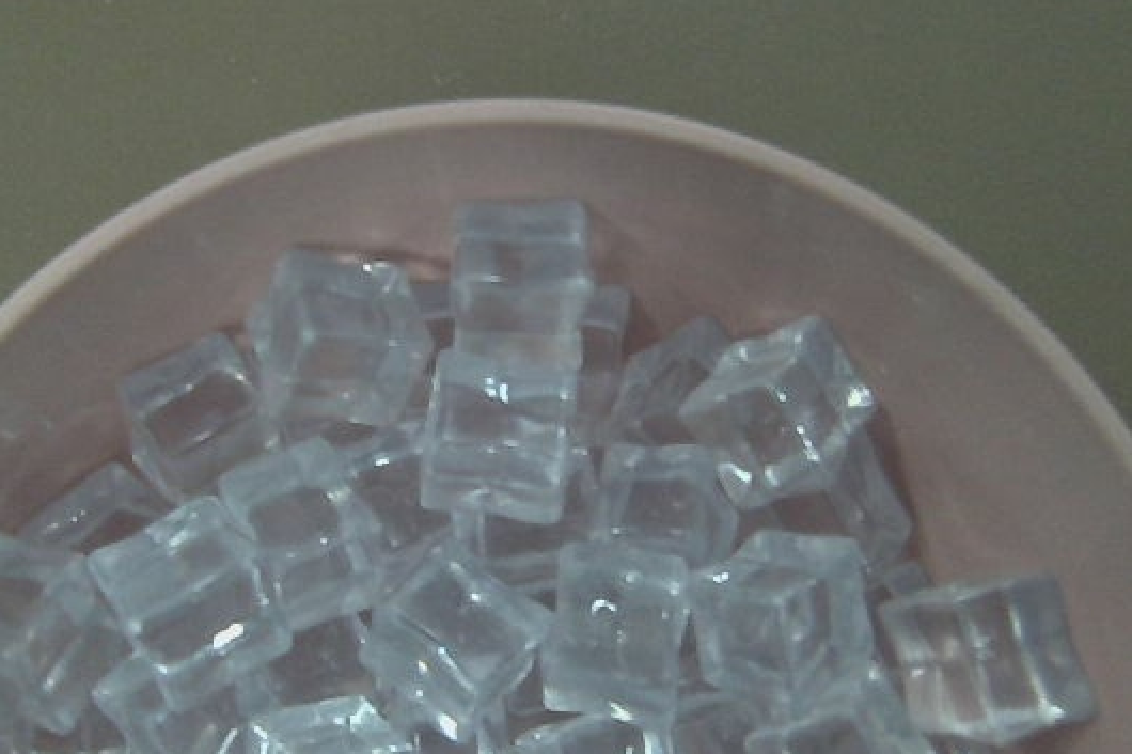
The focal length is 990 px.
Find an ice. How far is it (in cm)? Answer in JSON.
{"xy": [989, 669], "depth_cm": 16.4}
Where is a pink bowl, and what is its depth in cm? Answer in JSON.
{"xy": [1022, 470], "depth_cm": 16.2}
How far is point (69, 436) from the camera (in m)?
0.166
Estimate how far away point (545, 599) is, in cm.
17.3
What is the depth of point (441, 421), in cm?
17.0
